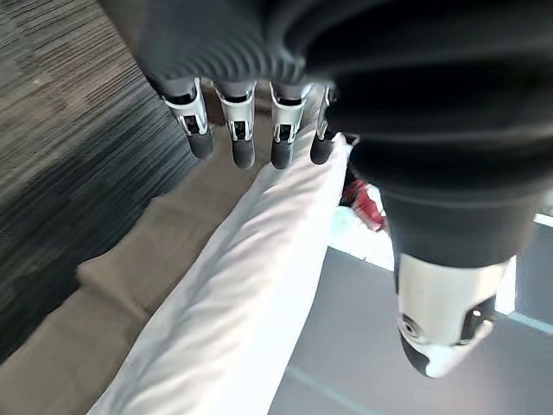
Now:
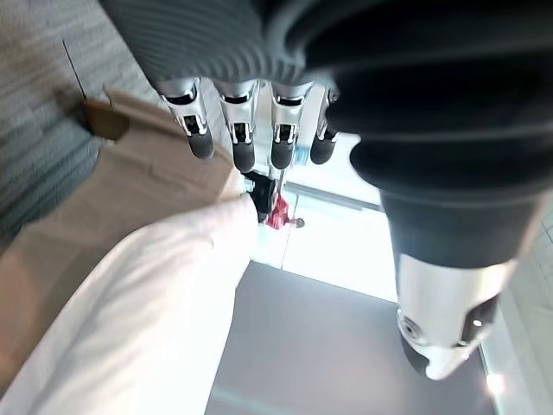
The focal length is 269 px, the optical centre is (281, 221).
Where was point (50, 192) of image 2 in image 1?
[168, 166]
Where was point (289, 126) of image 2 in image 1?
on the gripper
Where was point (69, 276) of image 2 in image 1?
[186, 243]
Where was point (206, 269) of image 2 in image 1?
[300, 249]
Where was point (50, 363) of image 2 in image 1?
[173, 317]
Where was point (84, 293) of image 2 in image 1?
[198, 260]
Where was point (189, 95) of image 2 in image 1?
on the gripper
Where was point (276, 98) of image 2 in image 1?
on the gripper
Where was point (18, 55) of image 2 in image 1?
hidden
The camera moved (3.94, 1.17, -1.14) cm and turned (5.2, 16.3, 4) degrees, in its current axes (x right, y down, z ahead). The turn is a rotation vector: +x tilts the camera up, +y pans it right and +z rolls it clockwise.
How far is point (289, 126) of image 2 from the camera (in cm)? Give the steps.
Same point in image 1: it moves with the camera, so can't triangulate
Estimated depth: about 14.0 cm
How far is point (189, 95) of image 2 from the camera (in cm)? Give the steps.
Same point in image 1: it moves with the camera, so can't triangulate
Estimated depth: about 11.2 cm
